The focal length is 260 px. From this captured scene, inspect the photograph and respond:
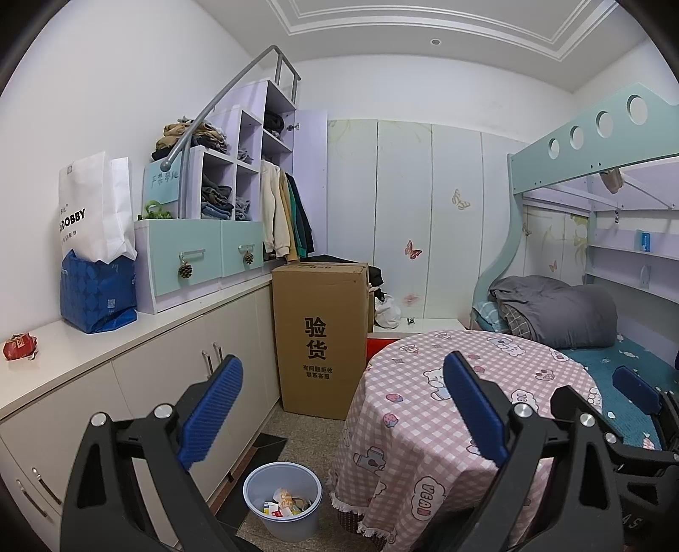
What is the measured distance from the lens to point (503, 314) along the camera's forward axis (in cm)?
138.0

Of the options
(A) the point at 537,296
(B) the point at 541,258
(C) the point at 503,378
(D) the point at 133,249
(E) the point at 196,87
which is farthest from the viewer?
(B) the point at 541,258

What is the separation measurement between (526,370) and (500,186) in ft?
5.353

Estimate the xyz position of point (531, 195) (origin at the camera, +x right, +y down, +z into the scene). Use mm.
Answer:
(1428, -664, 1497)

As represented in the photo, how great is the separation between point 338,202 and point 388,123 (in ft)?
2.374

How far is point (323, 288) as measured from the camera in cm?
118.9

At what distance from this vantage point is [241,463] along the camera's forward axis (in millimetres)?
897

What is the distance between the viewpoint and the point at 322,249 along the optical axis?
183.3 centimetres

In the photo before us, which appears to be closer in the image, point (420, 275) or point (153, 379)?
point (153, 379)

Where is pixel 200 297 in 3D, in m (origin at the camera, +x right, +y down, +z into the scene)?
(-0.529, 0.052, 0.877)

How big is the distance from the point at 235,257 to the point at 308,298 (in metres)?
0.387

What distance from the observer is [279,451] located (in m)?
1.050

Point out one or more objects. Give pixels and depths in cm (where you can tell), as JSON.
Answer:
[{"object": "white bag", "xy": [96, 208]}, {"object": "round table", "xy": [425, 425], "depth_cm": 35.6}, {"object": "blue bag", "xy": [96, 293]}, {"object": "pale blue bin", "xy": [283, 500], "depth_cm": 67.6}, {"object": "tall cardboard box", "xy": [321, 336], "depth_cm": 124.0}, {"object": "white counter", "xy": [85, 340]}]

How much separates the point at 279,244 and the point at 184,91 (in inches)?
42.40

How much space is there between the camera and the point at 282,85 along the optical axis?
1.658 meters

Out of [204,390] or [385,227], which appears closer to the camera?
[204,390]

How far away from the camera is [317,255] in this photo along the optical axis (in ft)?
5.988

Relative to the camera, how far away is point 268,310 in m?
1.247
